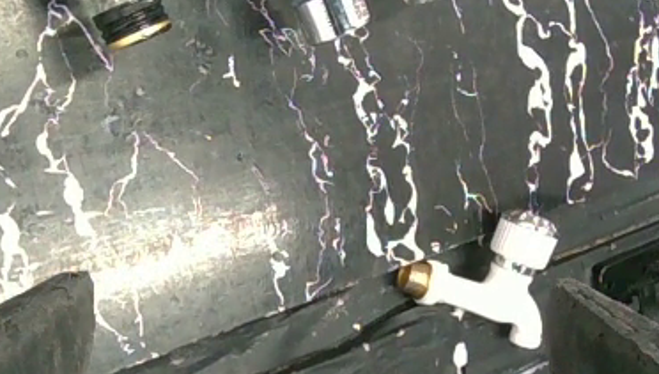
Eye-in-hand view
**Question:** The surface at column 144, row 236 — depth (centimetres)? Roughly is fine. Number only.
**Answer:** 38

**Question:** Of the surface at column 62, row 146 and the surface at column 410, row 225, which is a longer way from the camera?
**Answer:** surface at column 410, row 225

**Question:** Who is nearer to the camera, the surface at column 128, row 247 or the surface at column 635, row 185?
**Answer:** surface at column 128, row 247

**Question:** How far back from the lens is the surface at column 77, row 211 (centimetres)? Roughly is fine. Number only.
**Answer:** 36

